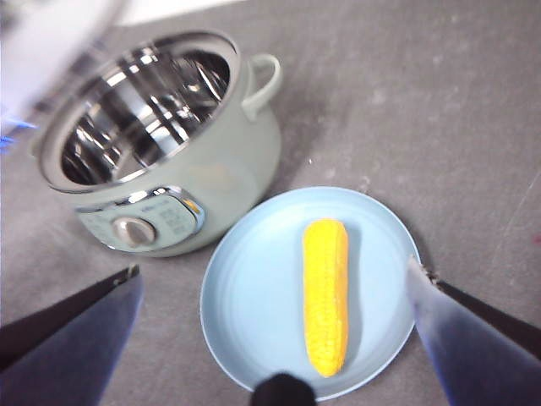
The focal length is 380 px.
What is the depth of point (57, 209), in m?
0.570
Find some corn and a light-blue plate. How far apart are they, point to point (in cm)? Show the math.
Corn: pixel (325, 236), depth ≈ 33.5 cm
Light-blue plate: pixel (252, 325), depth ≈ 34.8 cm
Offset in the image plane ≈ 10.5 cm
Depth offset = 34.8 - 33.5 = 1.3 cm
Distance = sqrt(offset in the image plane^2 + depth offset^2) = sqrt(10.5^2 + 1.3^2) = 10.6 cm
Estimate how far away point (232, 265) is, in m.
0.388
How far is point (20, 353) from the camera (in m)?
0.075
